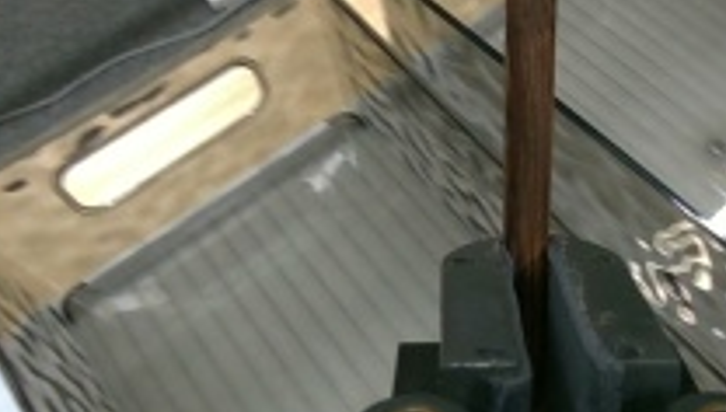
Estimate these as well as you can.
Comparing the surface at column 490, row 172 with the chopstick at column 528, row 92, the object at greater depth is the surface at column 490, row 172.
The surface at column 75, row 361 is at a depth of 29.1 centimeters.
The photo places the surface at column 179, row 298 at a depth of 31.5 centimeters.
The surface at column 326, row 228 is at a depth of 31.9 centimeters.
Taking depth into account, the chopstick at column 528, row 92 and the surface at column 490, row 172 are 16.2 centimeters apart.
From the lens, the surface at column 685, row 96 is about 32.3 centimeters away.
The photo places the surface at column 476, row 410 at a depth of 7.4 centimeters.
